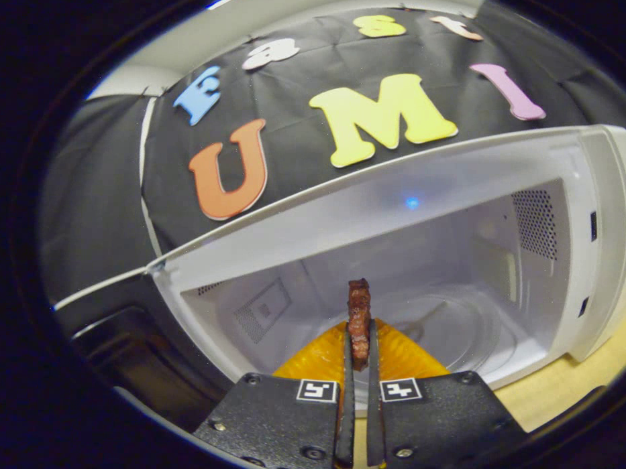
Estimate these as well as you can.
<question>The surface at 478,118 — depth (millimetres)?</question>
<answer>371 mm</answer>
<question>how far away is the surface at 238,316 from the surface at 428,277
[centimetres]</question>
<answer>31.8 cm</answer>
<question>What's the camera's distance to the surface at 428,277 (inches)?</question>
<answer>13.4 in</answer>
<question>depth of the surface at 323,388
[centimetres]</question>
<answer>6.1 cm</answer>
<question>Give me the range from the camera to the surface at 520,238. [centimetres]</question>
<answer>13.5 cm</answer>
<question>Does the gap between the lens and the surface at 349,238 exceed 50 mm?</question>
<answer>Yes</answer>
